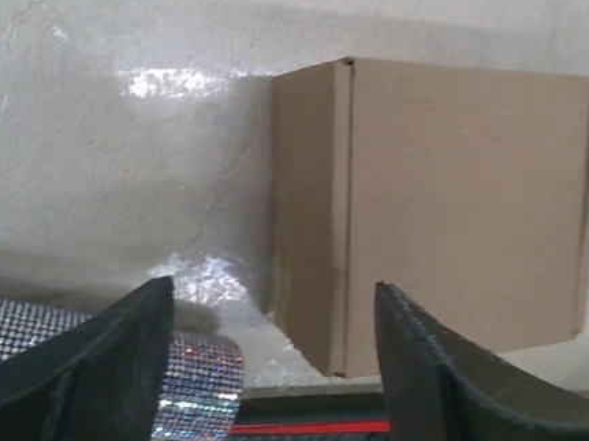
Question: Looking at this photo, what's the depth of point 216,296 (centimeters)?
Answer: 22.0 cm

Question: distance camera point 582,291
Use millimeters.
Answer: 206 mm

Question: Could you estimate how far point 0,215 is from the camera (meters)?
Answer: 0.186 m

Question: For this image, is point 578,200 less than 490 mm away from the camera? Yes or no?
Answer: yes

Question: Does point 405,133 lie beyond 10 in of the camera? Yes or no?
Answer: no

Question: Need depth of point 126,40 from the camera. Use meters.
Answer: 0.189 m

